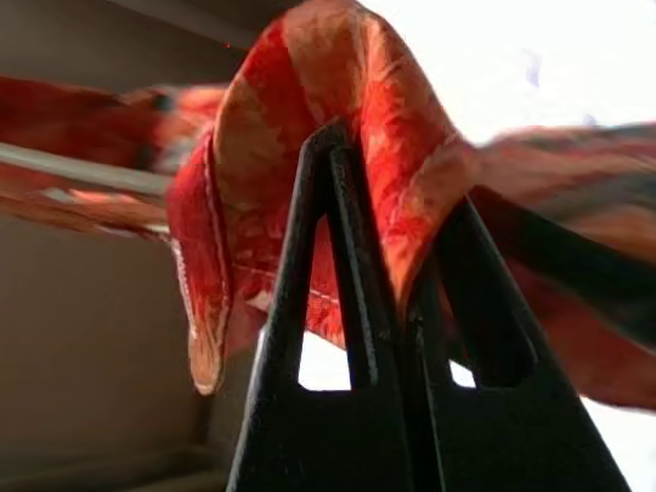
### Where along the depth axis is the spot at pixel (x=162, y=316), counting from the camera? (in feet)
5.9 ft

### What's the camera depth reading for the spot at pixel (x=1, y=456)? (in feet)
5.0 ft

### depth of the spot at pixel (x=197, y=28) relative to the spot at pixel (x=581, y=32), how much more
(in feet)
3.6 ft

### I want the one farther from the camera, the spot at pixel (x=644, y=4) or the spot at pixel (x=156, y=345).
the spot at pixel (x=156, y=345)

